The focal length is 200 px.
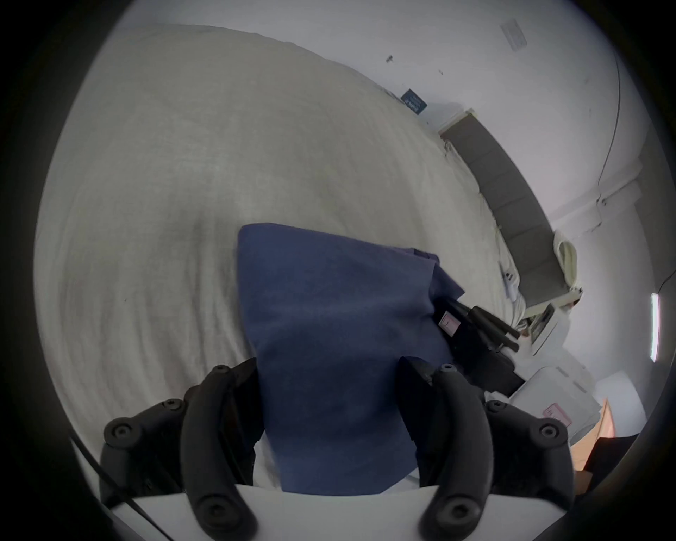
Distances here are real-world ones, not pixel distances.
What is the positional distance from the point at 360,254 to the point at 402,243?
0.11 metres

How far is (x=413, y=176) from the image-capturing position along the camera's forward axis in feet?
1.11

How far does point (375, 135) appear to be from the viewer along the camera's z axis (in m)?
0.32

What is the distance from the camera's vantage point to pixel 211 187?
0.372 feet

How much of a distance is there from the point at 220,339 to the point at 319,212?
0.406 ft

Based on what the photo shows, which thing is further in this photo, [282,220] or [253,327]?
[282,220]

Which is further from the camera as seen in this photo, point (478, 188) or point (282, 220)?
point (478, 188)

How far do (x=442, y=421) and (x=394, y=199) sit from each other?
0.840 ft

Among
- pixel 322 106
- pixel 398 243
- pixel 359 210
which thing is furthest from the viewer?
pixel 322 106

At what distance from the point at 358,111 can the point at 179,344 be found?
0.46 meters

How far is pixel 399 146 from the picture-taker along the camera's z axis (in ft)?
1.20

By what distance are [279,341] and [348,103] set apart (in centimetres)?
43.8

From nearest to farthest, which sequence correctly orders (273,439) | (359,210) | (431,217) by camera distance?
(273,439) < (359,210) < (431,217)

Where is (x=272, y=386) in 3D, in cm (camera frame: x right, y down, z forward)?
(-3.4, 6.0, 8.9)

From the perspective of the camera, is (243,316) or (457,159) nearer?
(243,316)

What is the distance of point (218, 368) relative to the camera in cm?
7.4

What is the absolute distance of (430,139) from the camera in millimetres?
661

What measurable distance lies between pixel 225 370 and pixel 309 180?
0.534ft

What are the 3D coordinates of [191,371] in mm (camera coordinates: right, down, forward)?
(-76, 52, 76)

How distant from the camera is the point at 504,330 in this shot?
152mm

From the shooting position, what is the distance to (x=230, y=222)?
0.380 ft

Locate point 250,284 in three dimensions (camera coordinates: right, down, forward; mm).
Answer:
(-50, 8, 106)

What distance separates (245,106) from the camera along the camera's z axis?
0.15m
